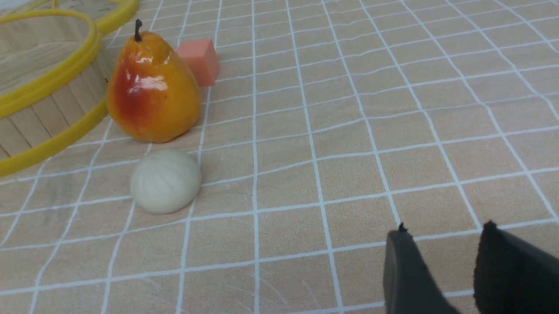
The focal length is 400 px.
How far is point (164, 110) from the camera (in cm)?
33.0
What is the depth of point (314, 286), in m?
0.241
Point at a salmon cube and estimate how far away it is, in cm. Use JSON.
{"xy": [198, 61], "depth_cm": 40.5}
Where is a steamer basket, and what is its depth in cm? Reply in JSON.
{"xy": [48, 87], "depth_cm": 34.9}
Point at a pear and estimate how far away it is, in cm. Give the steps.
Position in the image: (150, 87)
Edges: (122, 129), (179, 54)
Span in pixels = sqrt((179 - 122)^2 + (129 - 54)^2) = 94 px
Physical span ≈ 8.0 cm
Depth = focal length * physical span / span in pixels = 400 * 8.0 / 94 = 34.0 cm
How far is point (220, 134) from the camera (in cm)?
36.2
